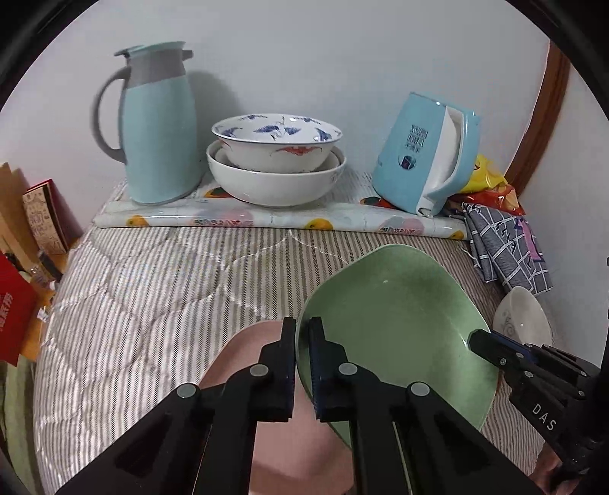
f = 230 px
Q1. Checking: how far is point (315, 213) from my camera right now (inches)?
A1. 11.6 in

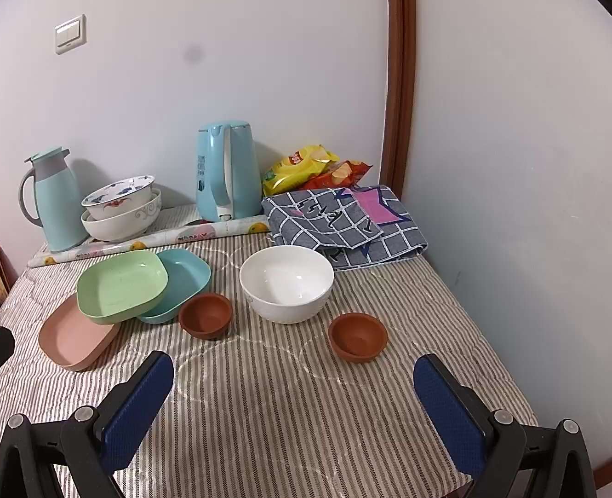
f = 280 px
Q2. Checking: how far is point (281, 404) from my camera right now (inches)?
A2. 10.5 in

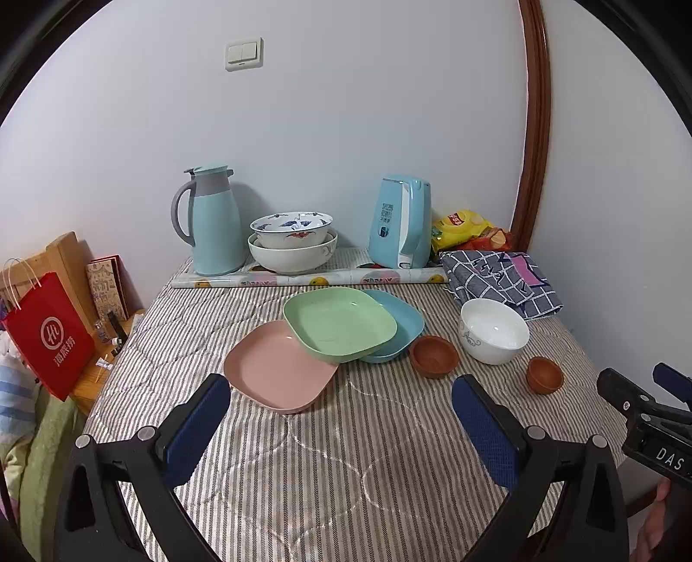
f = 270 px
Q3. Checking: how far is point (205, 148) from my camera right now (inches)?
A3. 20.2 in

